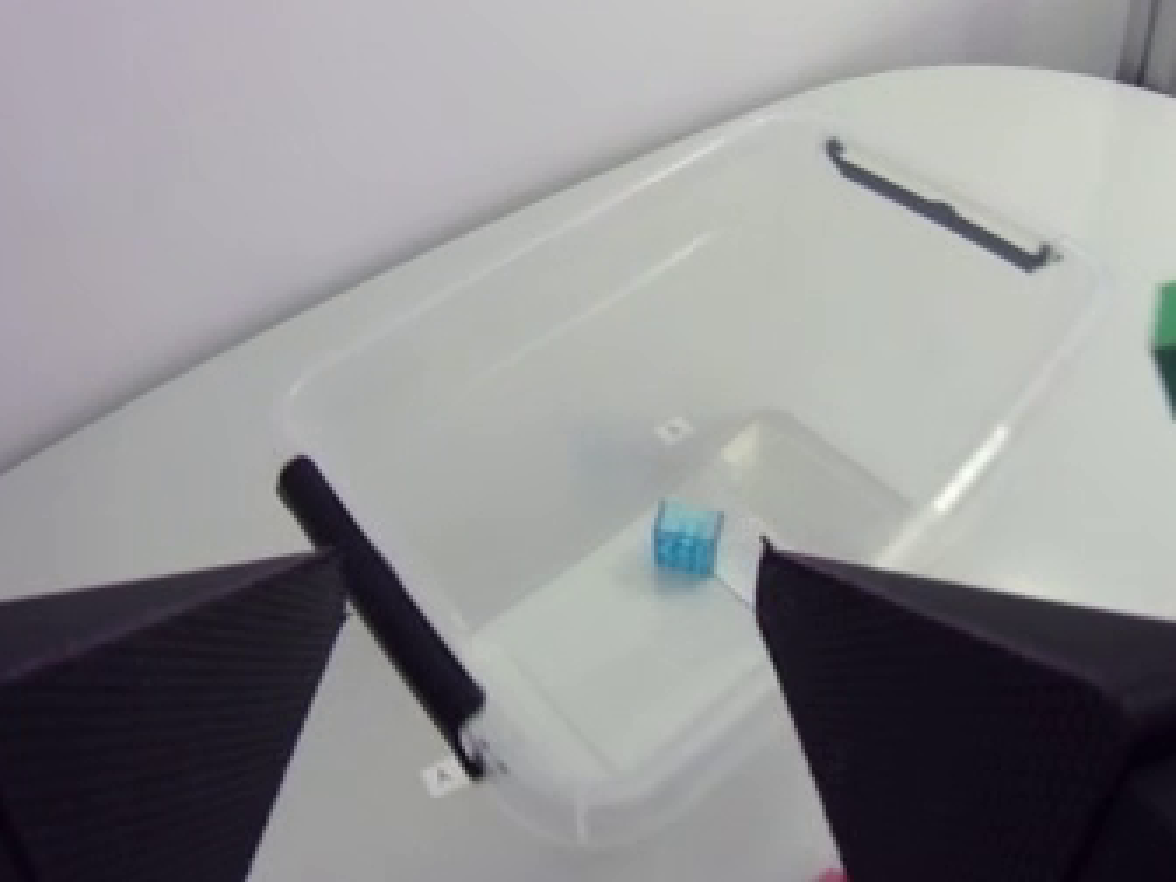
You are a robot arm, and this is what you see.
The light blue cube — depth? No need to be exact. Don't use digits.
thirty-seven centimetres
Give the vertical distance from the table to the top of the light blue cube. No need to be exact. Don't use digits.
three centimetres
